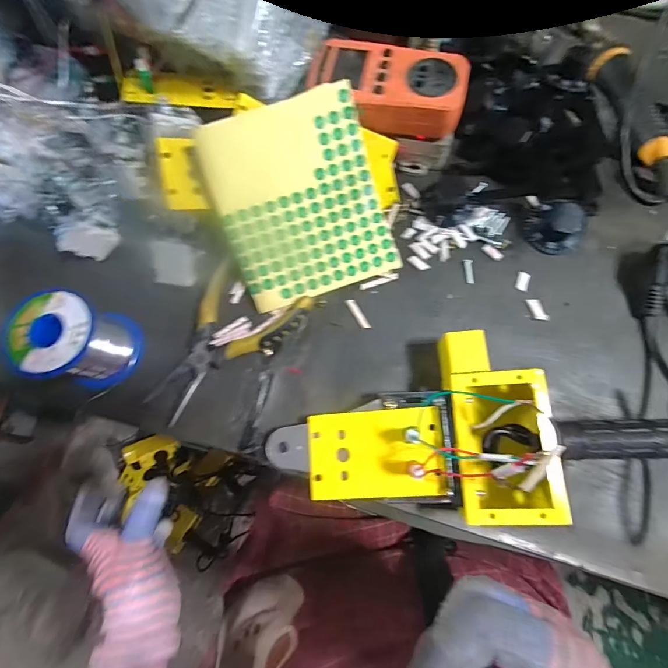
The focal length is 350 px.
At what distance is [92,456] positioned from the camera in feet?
3.414

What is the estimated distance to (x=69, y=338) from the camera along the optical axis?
0.810 ft

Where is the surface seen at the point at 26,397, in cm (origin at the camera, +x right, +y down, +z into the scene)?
(-90.1, 18.5, 102.8)

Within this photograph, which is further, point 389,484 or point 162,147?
point 162,147

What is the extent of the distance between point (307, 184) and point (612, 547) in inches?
14.16

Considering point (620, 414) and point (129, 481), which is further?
point (129, 481)

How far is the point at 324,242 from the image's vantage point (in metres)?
0.305

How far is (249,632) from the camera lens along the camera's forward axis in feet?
1.063

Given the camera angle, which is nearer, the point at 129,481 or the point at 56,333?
the point at 56,333

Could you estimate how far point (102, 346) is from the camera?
0.904 feet

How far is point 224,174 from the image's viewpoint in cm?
28.6

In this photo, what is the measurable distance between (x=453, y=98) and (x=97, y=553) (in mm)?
480

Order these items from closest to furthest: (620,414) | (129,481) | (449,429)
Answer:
(449,429) → (620,414) → (129,481)

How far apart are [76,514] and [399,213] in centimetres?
41.2

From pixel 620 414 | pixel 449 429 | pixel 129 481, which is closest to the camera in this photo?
pixel 449 429

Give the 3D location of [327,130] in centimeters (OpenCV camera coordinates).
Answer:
(-0.5, -16.5, 28.3)

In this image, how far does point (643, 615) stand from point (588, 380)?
3.446 ft

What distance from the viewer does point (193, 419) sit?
0.925 ft

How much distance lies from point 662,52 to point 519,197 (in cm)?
25.2

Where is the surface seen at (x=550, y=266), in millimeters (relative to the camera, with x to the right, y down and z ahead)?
(191, -60, 310)

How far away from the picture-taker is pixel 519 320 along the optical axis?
30.3 cm

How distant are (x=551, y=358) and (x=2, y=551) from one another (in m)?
1.403

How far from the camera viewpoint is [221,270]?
0.309 metres
